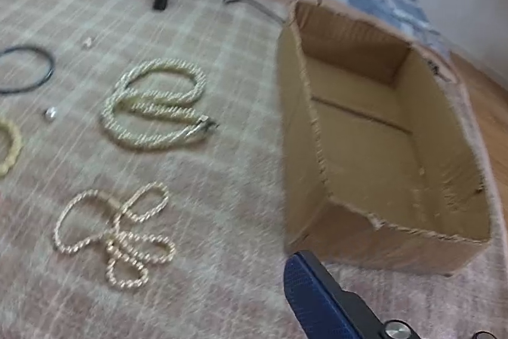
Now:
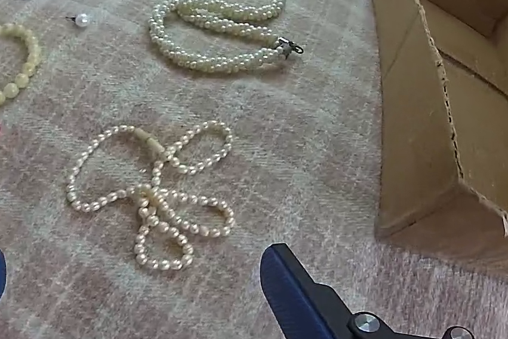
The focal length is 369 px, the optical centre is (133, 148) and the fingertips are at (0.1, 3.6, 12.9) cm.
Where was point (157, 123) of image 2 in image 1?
[113, 188]
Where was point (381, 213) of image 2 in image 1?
[287, 234]
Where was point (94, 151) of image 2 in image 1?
[70, 210]
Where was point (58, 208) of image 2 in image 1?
[48, 252]
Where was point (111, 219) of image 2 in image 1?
[87, 257]
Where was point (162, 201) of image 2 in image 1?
[122, 241]
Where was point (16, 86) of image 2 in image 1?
[6, 166]
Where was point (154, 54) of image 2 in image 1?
[107, 138]
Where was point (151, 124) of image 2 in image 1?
[109, 189]
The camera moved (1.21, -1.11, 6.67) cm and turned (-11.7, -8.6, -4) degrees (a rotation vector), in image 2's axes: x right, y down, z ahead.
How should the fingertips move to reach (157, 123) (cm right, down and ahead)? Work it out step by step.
Same point in image 1: (113, 188)
Lens distortion: small
With the camera's turn undone = (113, 188) rotated by (11.7, 8.6, 4) degrees = (169, 113)
Shift in x = 169 - 157 = 12 px
Pixels from centre = 169 - 133 = 36 px
Depth = (focal length · move right - pixels from centre · move ahead) / shift = (369 · 1.21 - 36 · 6.67) / 12 = (446.49 - 240.12) / 12 = 206.37 / 12 = 17.2 cm
Right of the camera = (x - centre x) · depth / focal length = (157 - 133) · 17.2 / 369 = 1.1 cm
Down from the camera = (y - centre y) · depth / focal length = (123 - 148) · 17.2 / 369 = -1.2 cm
From the fingertips = (right, down, depth) - fingertips = (1.1, -1.2, 17.2) - (0.1, 3.6, 12.9) = (1.0, -4.8, 4.3) cm
Would closing now pinch that exact spot? no
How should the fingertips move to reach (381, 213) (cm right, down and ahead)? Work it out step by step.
Same point in image 1: (287, 234)
Lens distortion: significant, but it mostly cancels in the depth
With the camera's turn undone = (287, 234) rotated by (11.7, 8.6, 4) degrees = (347, 174)
Shift in y = 174 - 213 = -39 px
Pixels from centre = 174 - 148 = 26 px
Depth = (focal length · move down - pixels from centre · move ahead) / shift = (369 · (-1.11) - 26 · 6.67) / (-39) = (-409.59 - 173.42) / (-39) = -583.01 / (-39) = 14.9 cm
Right of the camera ≈ 12.2 cm
Down from the camera ≈ 3.2 cm
From the fingertips = (right, down, depth) - fingertips = (12.2, 3.2, 14.9) - (0.1, 3.6, 12.9) = (12.1, -0.4, 2.0) cm
Would closing now pinch that exact spot? no
